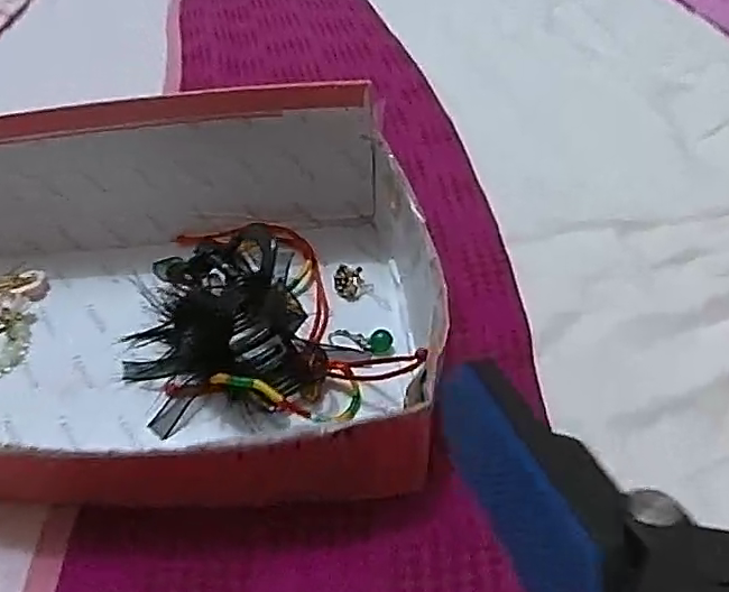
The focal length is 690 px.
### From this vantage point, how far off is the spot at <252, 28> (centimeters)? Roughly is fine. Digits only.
55

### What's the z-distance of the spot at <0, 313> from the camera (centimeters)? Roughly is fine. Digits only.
30

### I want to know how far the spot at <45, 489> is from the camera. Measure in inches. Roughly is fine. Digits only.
9

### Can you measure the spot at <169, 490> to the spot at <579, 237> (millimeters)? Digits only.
218

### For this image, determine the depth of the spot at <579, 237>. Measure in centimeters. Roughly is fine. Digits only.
33

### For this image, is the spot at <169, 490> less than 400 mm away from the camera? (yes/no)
Yes.

